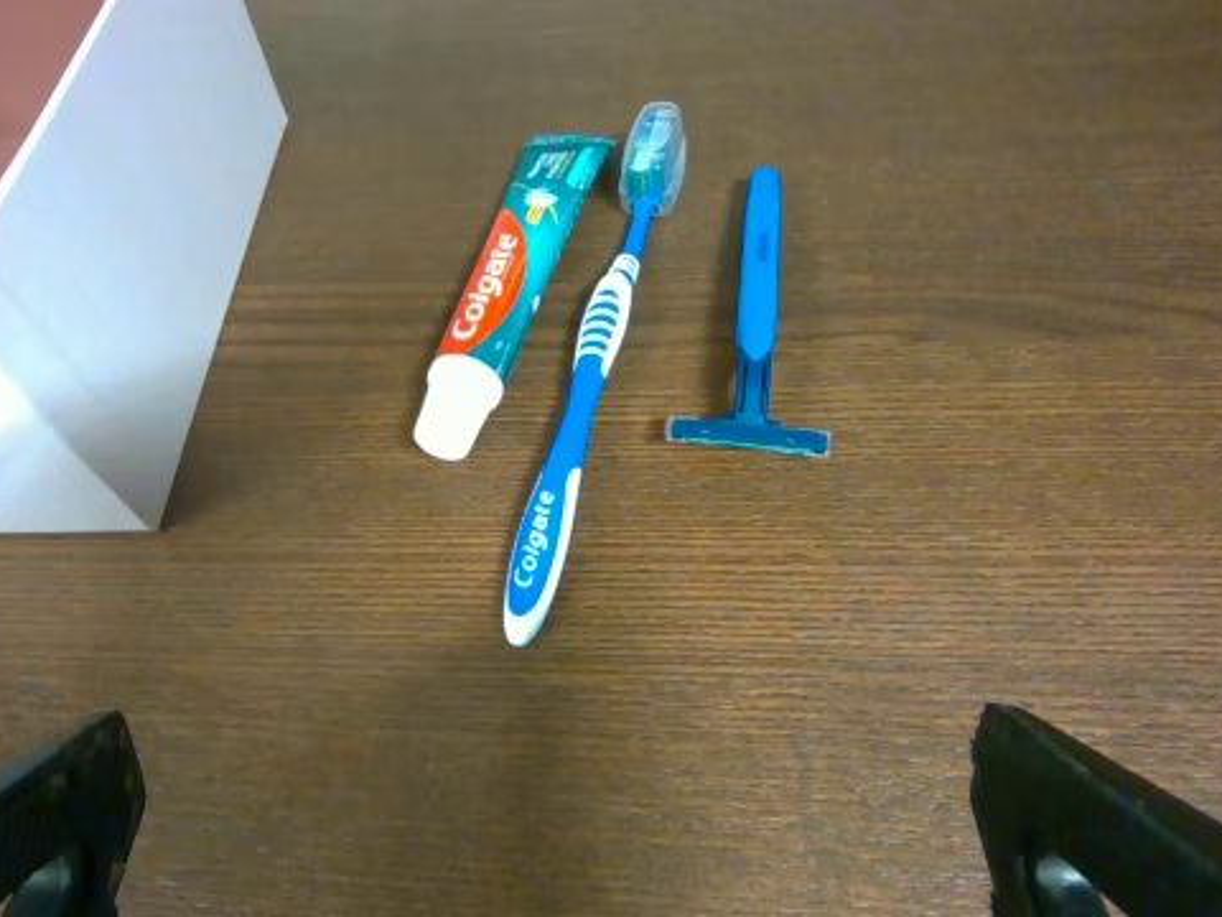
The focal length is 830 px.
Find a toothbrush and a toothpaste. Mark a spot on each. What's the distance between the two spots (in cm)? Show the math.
Toothbrush: at (653, 156), depth ≈ 27.0 cm
Toothpaste: at (561, 156), depth ≈ 29.0 cm
Offset in the image plane ≈ 3.0 cm
Depth offset = 29.0 - 27.0 = 2.0 cm
Distance = sqrt(offset in the image plane^2 + depth offset^2) = sqrt(3.0^2 + 2.0^2) = 3.6 cm
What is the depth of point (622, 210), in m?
0.287
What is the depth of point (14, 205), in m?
0.172
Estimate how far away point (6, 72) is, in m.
0.323
